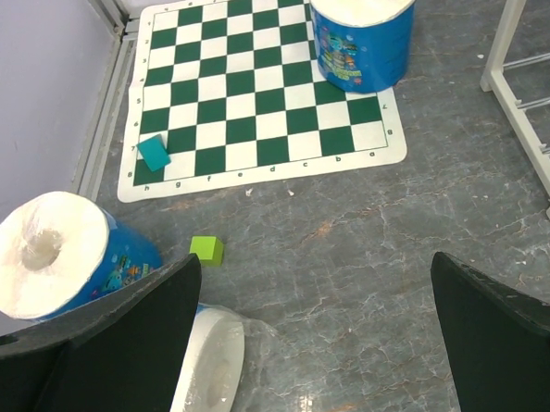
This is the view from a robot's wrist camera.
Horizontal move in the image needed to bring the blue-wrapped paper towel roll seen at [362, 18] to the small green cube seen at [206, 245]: left.
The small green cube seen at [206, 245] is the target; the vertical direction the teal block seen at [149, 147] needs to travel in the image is down.
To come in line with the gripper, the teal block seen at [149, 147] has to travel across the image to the right.
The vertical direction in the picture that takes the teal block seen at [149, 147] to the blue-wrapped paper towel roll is up.
